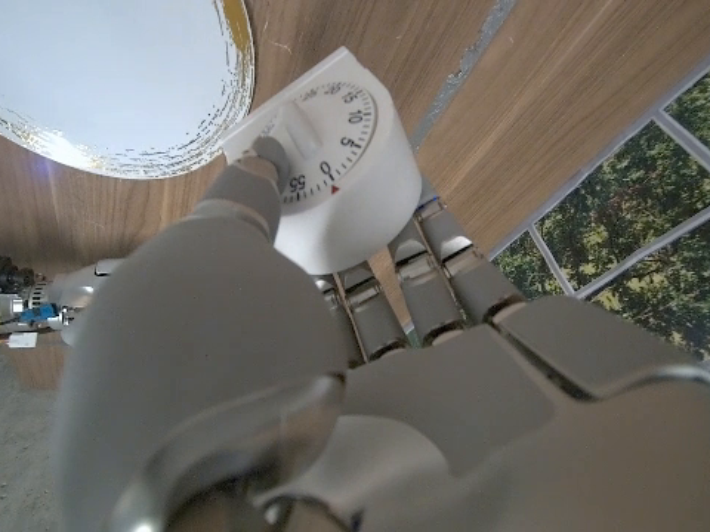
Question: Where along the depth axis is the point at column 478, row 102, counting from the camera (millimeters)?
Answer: 379 millimeters

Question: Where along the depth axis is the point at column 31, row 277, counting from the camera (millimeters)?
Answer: 349 millimeters

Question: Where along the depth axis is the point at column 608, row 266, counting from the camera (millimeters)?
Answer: 441 millimeters

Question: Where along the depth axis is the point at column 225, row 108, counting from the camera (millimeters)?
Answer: 324 millimeters

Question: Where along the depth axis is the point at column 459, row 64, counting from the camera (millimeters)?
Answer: 344 millimeters

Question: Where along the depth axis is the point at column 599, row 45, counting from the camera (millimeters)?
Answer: 350 millimeters

